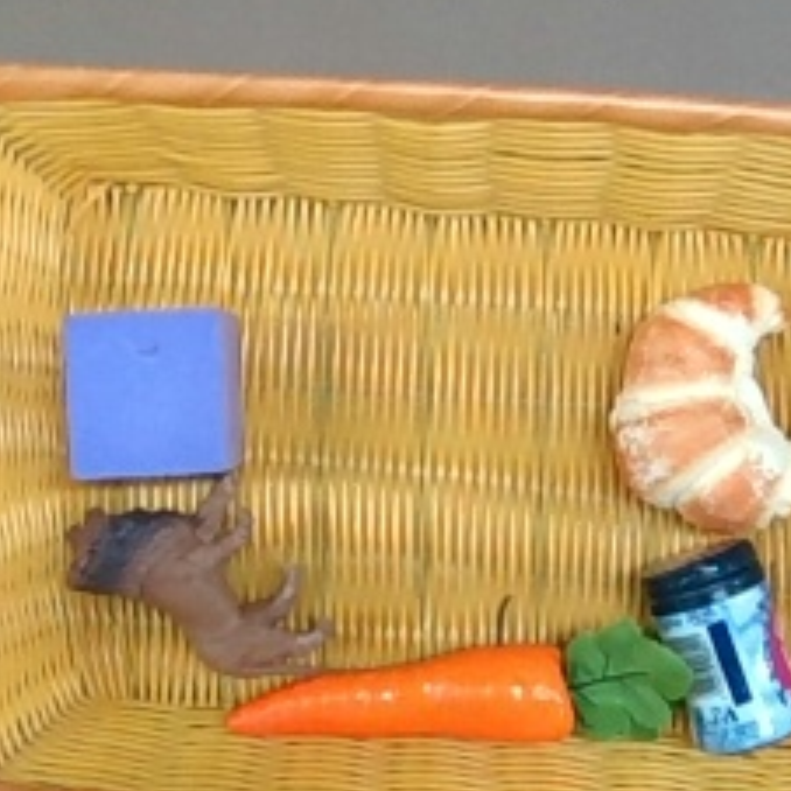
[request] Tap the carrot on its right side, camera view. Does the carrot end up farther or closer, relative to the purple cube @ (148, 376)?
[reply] closer
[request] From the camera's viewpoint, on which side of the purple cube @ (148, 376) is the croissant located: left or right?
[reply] right
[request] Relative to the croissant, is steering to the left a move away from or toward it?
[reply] away from
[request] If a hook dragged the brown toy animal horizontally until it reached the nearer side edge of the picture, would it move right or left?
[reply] left
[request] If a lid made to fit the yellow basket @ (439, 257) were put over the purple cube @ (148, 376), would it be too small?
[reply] no
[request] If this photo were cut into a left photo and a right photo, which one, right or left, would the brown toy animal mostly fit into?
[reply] left
